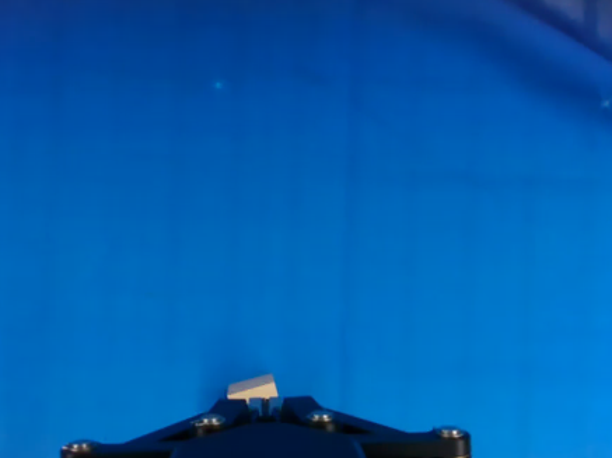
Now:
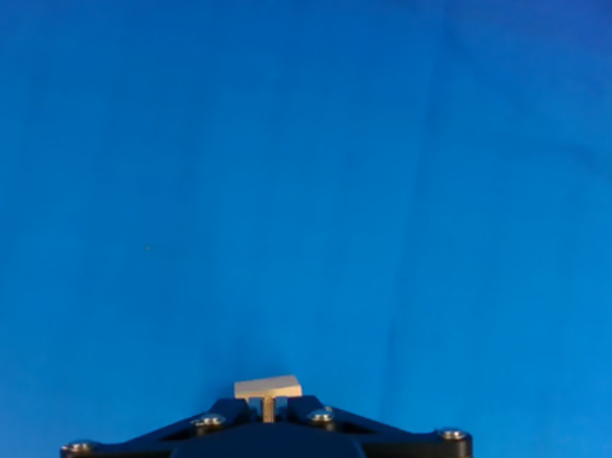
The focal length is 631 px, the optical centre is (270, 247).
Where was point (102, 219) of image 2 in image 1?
[117, 276]
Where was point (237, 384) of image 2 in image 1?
[230, 386]
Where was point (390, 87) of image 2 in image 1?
[318, 147]
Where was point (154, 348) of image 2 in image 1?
[168, 366]
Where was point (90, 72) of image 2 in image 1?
[92, 168]
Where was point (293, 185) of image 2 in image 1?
[255, 231]
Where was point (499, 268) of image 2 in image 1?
[418, 272]
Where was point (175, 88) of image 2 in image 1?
[157, 171]
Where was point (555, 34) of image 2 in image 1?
[442, 86]
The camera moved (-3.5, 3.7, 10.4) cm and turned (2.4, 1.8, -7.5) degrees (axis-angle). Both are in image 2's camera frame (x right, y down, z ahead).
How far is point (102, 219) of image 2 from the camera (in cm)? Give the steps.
Match in image 1: (117, 276)
Lens distortion: small
Without the rotation = (117, 276) rotated by (-2.4, -1.8, 7.5) degrees = (91, 281)
Disparity in y = 281 - 219 = 62 px
Pixels from centre = 281 - 247 = 34 px
Depth = (focal length × move down - pixels from centre × move ahead) / disparity = (631 × 3.7 - 34 × 10.4) / 62 = (2334.7 - 353.6) / 62 = 1981.1 / 62 = 32.0 cm
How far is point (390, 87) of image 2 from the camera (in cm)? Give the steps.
Match in image 1: (318, 147)
Lens distortion: small
Without the rotation = (318, 147) rotated by (-2.4, -1.8, 7.5) degrees = (309, 180)
Disparity in y = 180 - 87 = 93 px
Pixels from centre = 180 - 247 = -67 px
Depth = (focal length × move down - pixels from centre × move ahead) / disparity = (631 × 3.7 - (-67) × 10.4) / 93 = (2334.7 - (-696.8)) / 93 = 3031.5 / 93 = 32.6 cm
